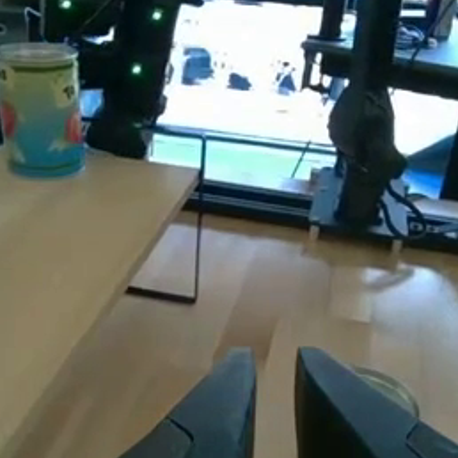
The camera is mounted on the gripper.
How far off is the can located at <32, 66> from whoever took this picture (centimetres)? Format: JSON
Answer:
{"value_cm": 43.3}
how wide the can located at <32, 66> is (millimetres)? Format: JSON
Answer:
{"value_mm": 63}
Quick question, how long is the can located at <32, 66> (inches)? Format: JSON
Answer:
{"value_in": 4.1}
